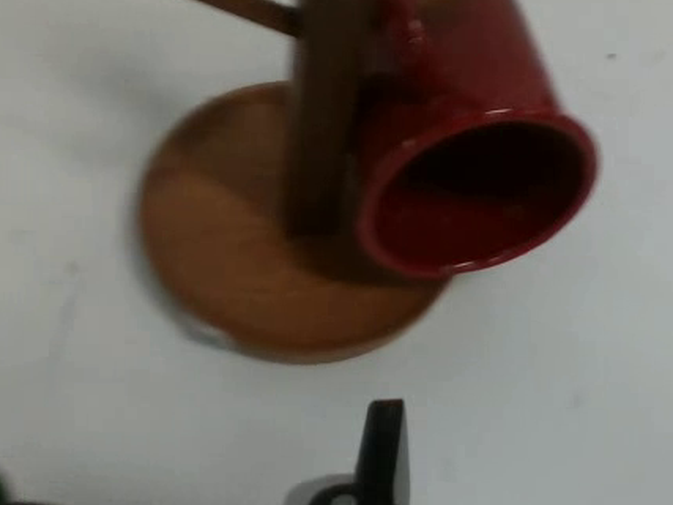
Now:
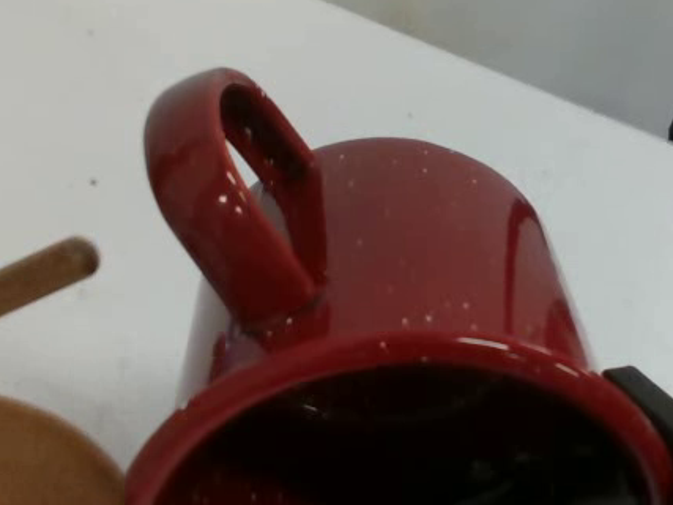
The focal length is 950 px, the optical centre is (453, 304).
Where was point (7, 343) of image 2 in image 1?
hidden
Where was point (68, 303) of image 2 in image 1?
hidden
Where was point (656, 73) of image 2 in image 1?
out of view
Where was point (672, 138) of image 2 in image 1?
out of view
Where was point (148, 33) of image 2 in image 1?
out of view
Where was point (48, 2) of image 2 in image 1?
out of view
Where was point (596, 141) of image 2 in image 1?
out of view
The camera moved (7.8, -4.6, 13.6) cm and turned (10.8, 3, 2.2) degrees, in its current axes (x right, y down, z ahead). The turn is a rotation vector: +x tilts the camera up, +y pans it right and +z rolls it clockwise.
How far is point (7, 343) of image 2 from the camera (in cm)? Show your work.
In image 1: hidden, so can't triangulate
Estimated depth ~ 37.1 cm
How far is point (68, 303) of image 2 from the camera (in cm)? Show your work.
In image 1: hidden, so can't triangulate
Estimated depth ~ 38.9 cm
